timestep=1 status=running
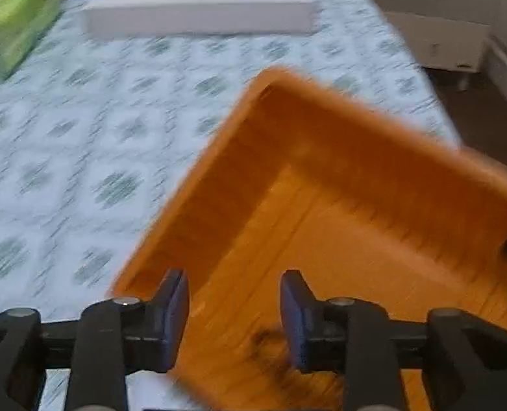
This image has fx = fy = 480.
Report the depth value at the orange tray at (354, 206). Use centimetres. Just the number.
35.3
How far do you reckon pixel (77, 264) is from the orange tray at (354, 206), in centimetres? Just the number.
22.7
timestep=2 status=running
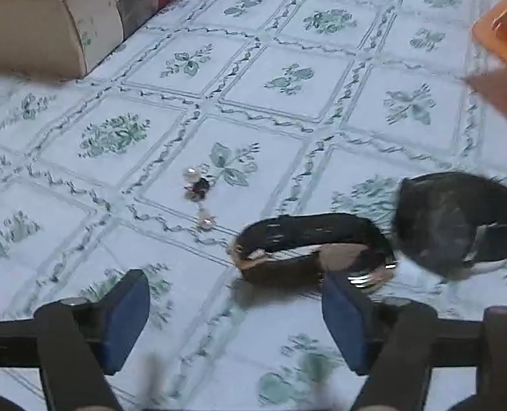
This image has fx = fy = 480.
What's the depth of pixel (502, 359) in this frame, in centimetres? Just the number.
7.3
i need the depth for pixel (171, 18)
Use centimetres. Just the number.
42.1
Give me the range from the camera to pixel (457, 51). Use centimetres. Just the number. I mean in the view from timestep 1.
148.3
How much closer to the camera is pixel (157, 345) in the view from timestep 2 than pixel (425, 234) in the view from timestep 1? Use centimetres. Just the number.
12.9
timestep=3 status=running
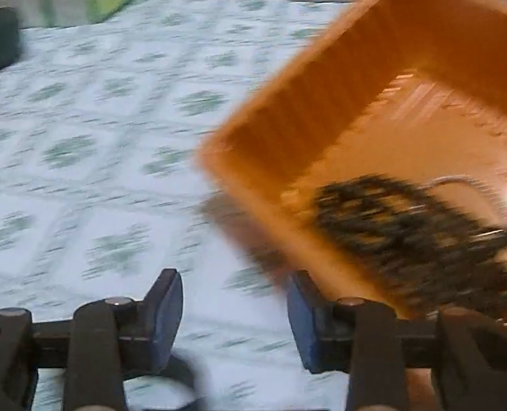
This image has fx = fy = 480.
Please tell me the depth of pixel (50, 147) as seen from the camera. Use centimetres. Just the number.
37.7
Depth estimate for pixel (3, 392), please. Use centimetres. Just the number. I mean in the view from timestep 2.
18.0
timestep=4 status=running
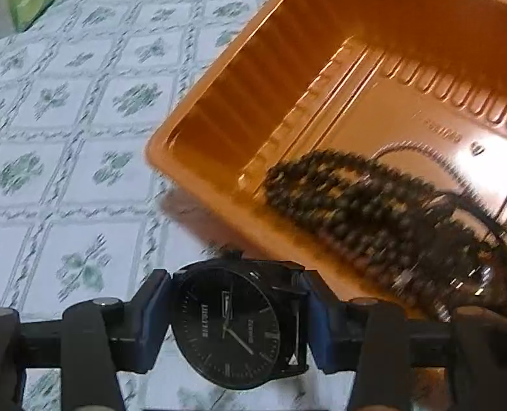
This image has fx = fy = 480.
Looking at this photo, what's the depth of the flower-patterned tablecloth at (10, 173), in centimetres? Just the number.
36.2
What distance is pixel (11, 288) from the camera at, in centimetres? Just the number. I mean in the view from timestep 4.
27.9
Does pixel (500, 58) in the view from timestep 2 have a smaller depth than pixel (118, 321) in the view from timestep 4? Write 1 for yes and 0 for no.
0
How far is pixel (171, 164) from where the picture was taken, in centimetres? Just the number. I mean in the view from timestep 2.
27.8
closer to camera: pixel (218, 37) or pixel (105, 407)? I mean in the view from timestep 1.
pixel (105, 407)
